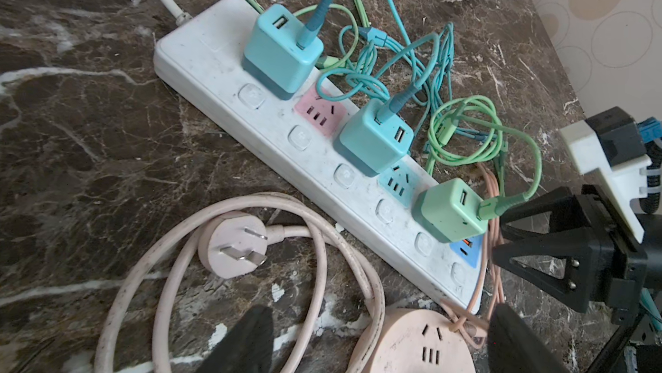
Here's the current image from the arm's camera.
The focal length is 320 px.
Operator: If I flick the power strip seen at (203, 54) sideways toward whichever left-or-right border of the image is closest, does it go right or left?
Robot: Left
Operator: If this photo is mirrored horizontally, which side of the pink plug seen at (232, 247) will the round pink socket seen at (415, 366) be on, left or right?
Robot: Left
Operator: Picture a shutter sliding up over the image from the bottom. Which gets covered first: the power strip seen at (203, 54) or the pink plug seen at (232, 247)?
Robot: The pink plug
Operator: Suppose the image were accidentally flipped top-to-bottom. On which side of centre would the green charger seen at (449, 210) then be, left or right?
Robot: Right
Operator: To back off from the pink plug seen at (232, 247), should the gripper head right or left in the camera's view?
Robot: Right
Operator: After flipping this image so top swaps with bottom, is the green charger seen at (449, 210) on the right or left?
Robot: Right
